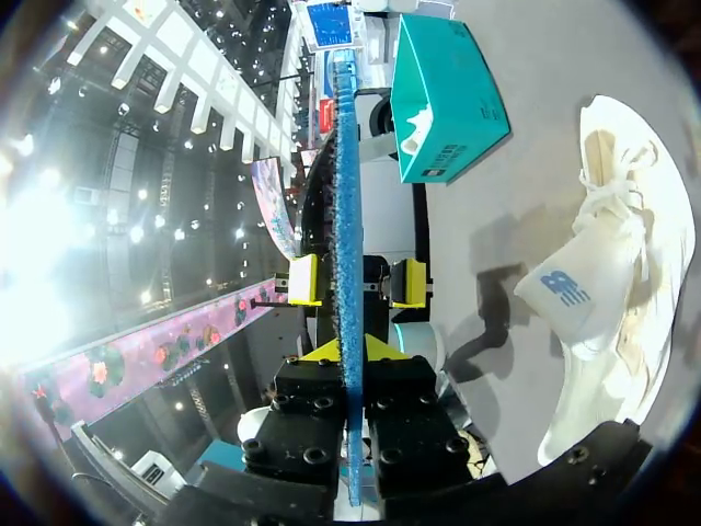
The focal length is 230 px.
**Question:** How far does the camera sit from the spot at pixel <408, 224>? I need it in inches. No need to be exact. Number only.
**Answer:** 102

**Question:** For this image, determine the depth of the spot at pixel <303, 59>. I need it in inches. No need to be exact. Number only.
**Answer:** 253

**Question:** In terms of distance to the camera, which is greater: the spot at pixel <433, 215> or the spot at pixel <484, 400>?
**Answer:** spot at pixel <433, 215>

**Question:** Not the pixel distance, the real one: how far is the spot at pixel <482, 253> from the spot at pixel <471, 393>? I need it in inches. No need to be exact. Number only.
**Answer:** 14

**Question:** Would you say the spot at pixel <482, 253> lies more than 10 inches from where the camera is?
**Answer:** yes

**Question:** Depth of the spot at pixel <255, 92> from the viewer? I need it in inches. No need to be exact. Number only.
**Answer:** 249

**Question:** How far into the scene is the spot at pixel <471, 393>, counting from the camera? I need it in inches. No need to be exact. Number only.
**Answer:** 17

